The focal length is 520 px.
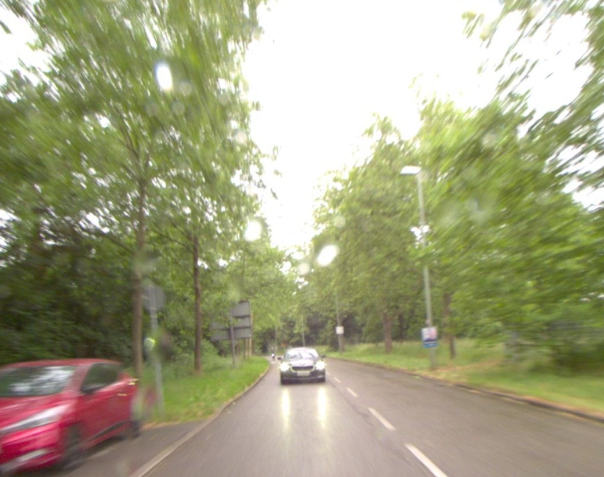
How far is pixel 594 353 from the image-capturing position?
14.7m

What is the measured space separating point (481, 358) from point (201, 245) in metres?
16.2

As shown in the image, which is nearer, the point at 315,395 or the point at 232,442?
the point at 232,442

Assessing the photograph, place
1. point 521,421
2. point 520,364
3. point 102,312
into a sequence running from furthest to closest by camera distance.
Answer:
1. point 102,312
2. point 520,364
3. point 521,421

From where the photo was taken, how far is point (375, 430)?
355 inches

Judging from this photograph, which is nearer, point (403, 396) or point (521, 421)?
point (521, 421)

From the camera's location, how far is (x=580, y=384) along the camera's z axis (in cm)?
1185

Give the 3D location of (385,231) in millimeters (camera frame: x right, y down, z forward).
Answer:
(4676, -266, 29459)

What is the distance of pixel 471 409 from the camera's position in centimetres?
1090

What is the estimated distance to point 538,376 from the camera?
545 inches

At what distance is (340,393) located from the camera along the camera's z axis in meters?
15.5

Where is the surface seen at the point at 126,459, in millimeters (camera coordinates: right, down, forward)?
(-2669, 3318, 7430)

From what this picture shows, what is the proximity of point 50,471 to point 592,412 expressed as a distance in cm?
884

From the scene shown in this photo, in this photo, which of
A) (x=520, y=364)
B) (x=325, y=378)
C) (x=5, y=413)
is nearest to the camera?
(x=5, y=413)

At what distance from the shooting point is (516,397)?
11.9m

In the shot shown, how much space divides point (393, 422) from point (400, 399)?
380 cm

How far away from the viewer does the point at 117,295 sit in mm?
28847

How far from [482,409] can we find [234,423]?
214 inches

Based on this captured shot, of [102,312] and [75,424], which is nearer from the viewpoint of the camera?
[75,424]

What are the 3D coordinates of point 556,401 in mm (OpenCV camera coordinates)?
(5271, 3328, 10275)

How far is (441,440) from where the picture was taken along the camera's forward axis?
25.6 feet

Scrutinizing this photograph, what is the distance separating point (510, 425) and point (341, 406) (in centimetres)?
443

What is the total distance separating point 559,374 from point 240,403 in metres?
9.39
